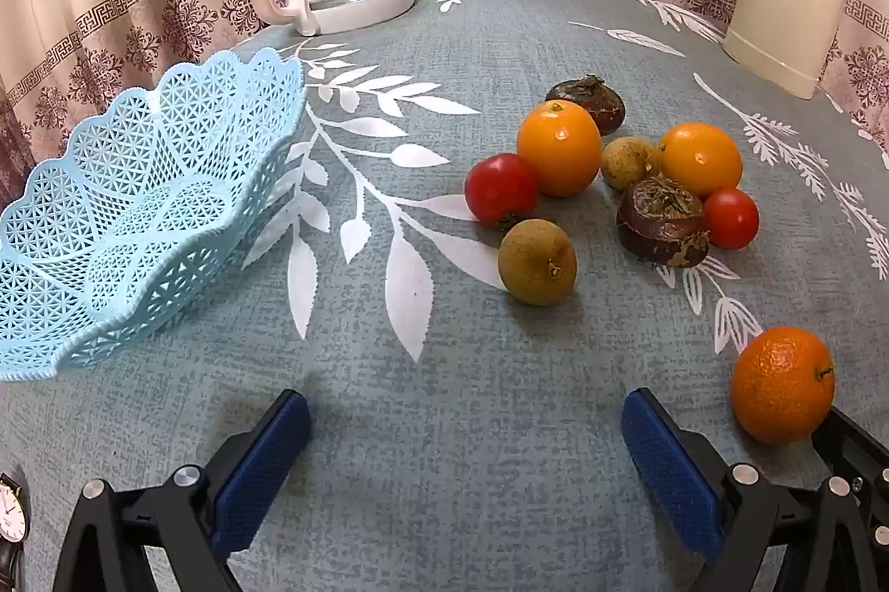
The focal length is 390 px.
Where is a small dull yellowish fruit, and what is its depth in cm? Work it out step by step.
Position in the image: (537, 267)
Edges: (537, 219), (537, 305)
Size in pixels = 305 - 219 = 86 px
Real size ≈ 2.8 cm
Depth = focal length * real size / size in pixels = 390 * 2.8 / 86 = 12.7 cm
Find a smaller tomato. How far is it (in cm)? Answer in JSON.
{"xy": [734, 215], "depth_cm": 12.7}
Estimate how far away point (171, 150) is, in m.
0.182
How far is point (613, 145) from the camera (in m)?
0.153
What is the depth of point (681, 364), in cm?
11.4
